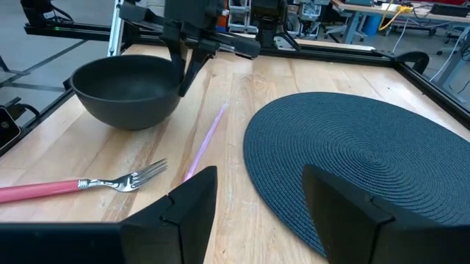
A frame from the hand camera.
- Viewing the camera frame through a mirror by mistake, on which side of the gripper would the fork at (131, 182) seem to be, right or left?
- Right.
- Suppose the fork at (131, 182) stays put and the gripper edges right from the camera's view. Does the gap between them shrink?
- No.
